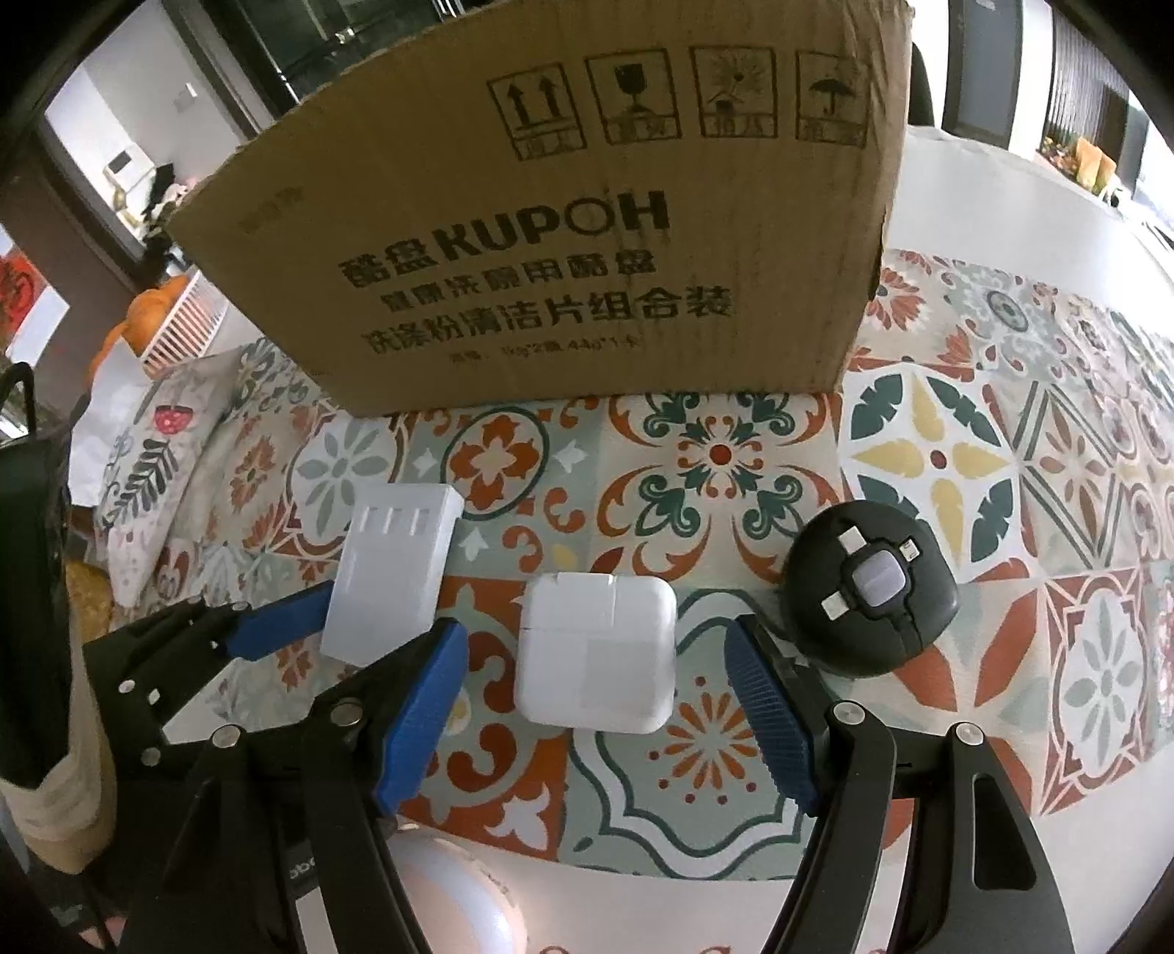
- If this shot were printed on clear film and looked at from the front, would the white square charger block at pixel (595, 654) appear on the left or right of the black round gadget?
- left
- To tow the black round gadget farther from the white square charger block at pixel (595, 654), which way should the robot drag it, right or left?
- right
